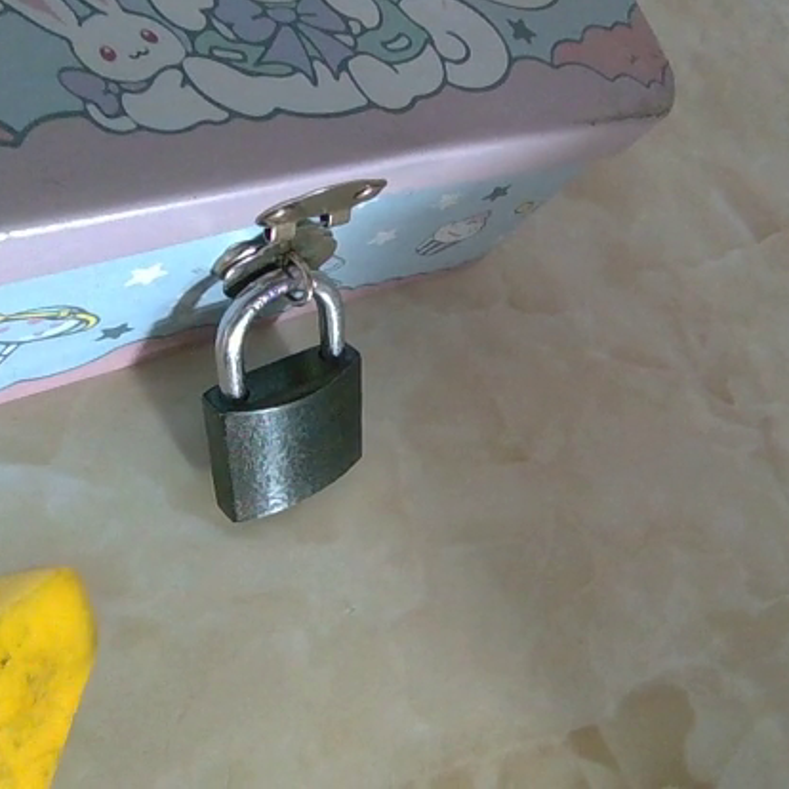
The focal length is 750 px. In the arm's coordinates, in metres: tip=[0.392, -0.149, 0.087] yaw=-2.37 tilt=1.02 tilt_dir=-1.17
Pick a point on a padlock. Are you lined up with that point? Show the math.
Padlock: at (283, 427)
Where the gripper would land, going straight down: (275, 646)
Error right in the picture ≈ -0.011 m
Error up in the picture ≈ 0.036 m
Picture right, in the arm's axes = (cos(yaw), sin(yaw)) = (cos(-2.37), sin(-2.37)) = (-0.717, -0.697)
Picture up, in the arm's axes = (-sin(yaw), cos(yaw)) = (0.697, -0.717)
Move = error right × picture right + error up × picture up = -0.011 × (-0.717, -0.697) + 0.036 × (0.697, -0.717) = (0.033, -0.018) m
Target = tip + move = (0.392, -0.149) + (0.033, -0.018) = (0.425, -0.167) m
Distance to move = √(0.033² + (-0.018)²) = 0.038 m
Lined up (within 0.02 m)? 0.038 ≥ 0.02, so no
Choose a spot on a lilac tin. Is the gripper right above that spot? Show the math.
Lilac tin: at (244, 65)
Where the gripper would land, going straight down: (275, 646)
Error right in the picture ≈ -0.038 m
Error up in the picture ≈ 0.069 m
Picture right, in the arm's axes = (cos(yaw), sin(yaw)) = (cos(-2.37), sin(-2.37)) = (-0.717, -0.697)
Picture up, in the arm's axes = (-sin(yaw), cos(yaw)) = (0.697, -0.717)
Move = error right × picture right + error up × picture up = -0.038 × (-0.717, -0.697) + 0.069 × (0.697, -0.717) = (0.075, -0.023) m
Target = tip + move = (0.392, -0.149) + (0.075, -0.023) = (0.467, -0.172) m
Distance to move = √(0.075² + (-0.023)²) = 0.078 m
Lined up (within 0.02 m)? 0.078 ≥ 0.02, so no
